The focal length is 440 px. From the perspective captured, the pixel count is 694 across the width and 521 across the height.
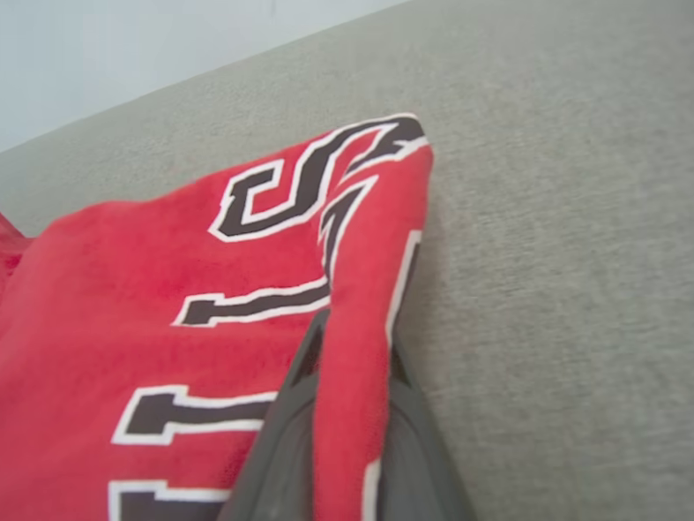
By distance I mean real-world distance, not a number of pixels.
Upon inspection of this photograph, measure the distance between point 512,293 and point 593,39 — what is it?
0.477 ft

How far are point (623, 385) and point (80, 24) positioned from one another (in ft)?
2.138

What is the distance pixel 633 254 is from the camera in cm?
11.4

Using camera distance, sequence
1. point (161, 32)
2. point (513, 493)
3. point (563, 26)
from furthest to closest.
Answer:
point (161, 32) > point (563, 26) > point (513, 493)

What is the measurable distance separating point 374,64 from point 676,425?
8.74 inches

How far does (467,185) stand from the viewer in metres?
0.150

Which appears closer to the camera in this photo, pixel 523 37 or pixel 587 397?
pixel 587 397

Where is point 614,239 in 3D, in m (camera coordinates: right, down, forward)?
(0.075, -0.006, 0.118)

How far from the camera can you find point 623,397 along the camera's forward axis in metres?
0.091

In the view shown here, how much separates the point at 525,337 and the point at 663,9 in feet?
0.620

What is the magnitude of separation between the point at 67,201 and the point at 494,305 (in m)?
0.234

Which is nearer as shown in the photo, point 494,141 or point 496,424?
point 496,424

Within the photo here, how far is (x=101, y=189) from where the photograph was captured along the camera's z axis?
0.239 metres

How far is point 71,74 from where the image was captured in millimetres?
571

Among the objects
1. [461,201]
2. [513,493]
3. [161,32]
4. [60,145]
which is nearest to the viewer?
[513,493]

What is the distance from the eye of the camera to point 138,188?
0.224 meters

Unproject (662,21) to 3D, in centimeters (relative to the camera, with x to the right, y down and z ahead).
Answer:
(13.7, -10.4, 18.9)

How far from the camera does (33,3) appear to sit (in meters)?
0.522

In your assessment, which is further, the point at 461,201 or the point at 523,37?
the point at 523,37

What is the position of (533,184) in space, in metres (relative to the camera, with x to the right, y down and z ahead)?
(0.061, -0.025, 0.142)

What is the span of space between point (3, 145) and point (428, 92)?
671 mm

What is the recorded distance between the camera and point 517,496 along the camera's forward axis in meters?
0.084

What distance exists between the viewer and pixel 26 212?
0.255m
